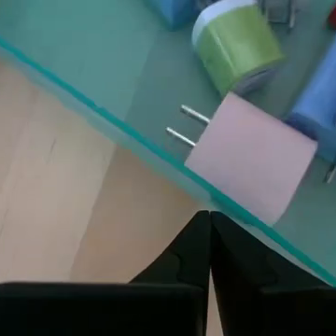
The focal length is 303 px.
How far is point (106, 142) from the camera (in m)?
0.15
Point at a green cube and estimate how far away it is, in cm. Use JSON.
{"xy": [237, 42], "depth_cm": 12.9}
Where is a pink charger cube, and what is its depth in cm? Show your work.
Location: (257, 156)
Endpoints: (205, 131), (297, 186)
Size in the image = sqrt((297 - 205)^2 + (186 - 131)^2) = 107 px
Real size ≈ 4.1 cm
Depth = focal length * real size / size in the image = 303 * 4.1 / 107 = 11.6 cm
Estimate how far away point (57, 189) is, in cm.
14.5
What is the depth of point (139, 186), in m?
0.15
